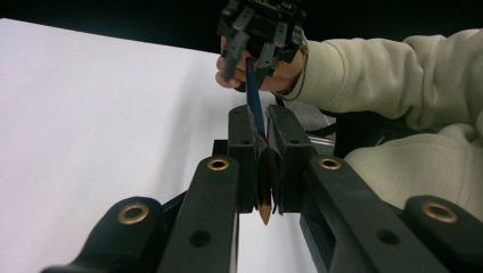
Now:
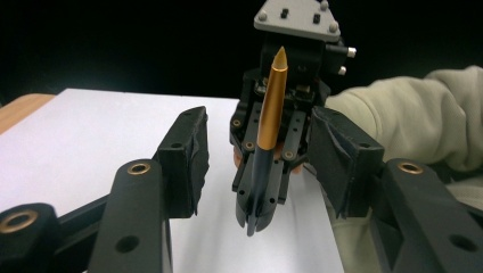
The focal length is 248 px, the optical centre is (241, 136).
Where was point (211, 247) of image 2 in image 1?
[170, 182]
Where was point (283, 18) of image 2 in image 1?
out of view
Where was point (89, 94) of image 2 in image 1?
[32, 28]
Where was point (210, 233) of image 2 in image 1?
[169, 170]
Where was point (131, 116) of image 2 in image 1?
[85, 55]
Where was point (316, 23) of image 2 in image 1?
out of view
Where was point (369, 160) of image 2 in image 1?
on the gripper
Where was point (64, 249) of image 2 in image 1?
on the gripper
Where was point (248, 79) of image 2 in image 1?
moved
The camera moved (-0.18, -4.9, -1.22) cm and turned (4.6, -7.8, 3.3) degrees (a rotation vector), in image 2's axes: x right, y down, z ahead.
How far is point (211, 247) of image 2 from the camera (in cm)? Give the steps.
Same point in image 1: (170, 182)
Lens distortion: small
Corrected for the turn = (170, 182) rotated by (-4.6, 7.8, -3.3) degrees = (208, 204)
Shift in y = 204 - 247 = -43 px
Pixels from centre = 204 - 136 = 68 px
Depth = (focal length * move down - pixels from centre * move ahead) / shift = (248 * (-4.9) - 68 * (-1.22)) / (-43) = (-1215.2 - (-82.96)) / (-43) = -1132.24 / (-43) = 26.3 cm
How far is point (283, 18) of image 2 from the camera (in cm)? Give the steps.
Same point in image 1: out of view, so can't triangulate
Depth by eye ≈ 15.7 cm
